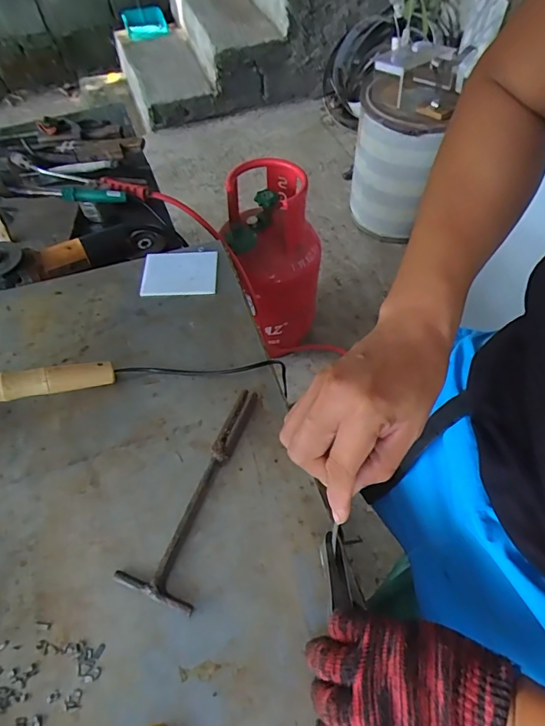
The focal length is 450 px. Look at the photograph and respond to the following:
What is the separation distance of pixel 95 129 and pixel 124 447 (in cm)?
97.5

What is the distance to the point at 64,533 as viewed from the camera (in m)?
0.44

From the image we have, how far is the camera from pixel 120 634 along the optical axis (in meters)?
0.39

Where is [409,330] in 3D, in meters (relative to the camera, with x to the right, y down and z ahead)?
(0.097, -0.023, 0.320)

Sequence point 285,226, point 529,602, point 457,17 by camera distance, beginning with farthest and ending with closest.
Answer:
1. point 457,17
2. point 285,226
3. point 529,602

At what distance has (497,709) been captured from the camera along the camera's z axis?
0.982 ft

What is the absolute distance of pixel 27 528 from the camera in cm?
44.1

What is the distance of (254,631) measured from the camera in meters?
0.39

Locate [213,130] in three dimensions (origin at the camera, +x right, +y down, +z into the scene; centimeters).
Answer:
(-29.8, -118.3, 229.5)

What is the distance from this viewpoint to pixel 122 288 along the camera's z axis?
2.033ft

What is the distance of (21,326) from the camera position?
583mm

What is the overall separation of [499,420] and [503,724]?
0.21 meters

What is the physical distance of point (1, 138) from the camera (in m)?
1.13

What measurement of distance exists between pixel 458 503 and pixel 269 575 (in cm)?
18.5

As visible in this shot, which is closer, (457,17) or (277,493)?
(277,493)

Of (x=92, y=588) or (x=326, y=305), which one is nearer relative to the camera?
(x=92, y=588)

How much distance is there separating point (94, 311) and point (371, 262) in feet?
4.26

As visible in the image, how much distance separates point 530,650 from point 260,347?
15.30 inches

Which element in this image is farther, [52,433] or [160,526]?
[52,433]

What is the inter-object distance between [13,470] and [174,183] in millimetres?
1829

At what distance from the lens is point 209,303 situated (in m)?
0.61

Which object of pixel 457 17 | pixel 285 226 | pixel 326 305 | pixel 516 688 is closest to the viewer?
pixel 516 688

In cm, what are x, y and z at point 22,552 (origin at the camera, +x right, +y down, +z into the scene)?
(-23.7, 18.0, 42.8)
